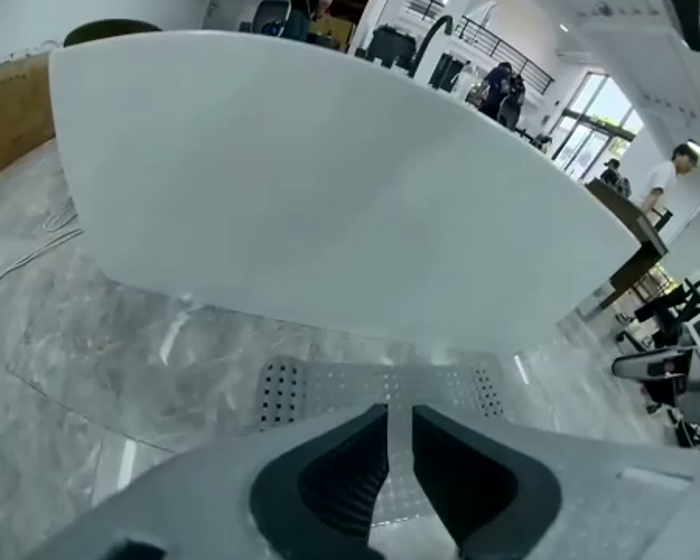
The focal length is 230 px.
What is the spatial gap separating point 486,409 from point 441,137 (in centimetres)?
68.0

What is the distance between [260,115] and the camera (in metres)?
0.295

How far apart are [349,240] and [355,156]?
0.500 ft

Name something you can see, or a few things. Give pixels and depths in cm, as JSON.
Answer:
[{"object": "mat", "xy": [279, 388], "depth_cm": 49.1}]

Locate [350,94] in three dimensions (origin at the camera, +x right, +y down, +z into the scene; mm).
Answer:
(-9, -243, 268)

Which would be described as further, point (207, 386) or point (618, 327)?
point (618, 327)

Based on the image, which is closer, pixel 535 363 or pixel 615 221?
pixel 615 221

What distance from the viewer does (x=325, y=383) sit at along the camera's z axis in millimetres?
523

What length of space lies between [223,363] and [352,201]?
1.458ft

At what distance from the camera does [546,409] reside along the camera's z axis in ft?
1.850

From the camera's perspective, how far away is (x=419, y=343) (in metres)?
0.660

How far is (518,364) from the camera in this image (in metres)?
0.681

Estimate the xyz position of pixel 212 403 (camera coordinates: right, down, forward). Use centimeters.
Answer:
(-29.5, 24.8, 43.7)

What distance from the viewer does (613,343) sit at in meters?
0.979

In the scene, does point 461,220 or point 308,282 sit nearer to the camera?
point 461,220

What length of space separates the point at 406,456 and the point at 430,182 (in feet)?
1.813

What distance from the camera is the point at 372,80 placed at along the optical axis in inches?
9.91

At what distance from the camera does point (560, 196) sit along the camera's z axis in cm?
31.2
